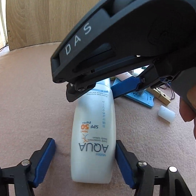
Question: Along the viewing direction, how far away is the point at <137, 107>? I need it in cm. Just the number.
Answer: 16.8

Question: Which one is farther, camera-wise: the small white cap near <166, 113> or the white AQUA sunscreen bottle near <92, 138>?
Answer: small white cap

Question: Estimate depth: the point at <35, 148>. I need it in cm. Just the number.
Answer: 10.4

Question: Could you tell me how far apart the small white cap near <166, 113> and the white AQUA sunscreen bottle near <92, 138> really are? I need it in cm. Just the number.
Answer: 12.9

